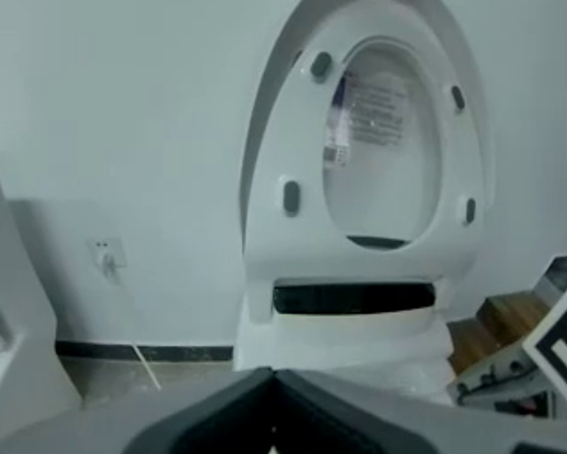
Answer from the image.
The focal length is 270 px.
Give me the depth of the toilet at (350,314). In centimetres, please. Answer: 40.8 centimetres
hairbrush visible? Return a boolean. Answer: False
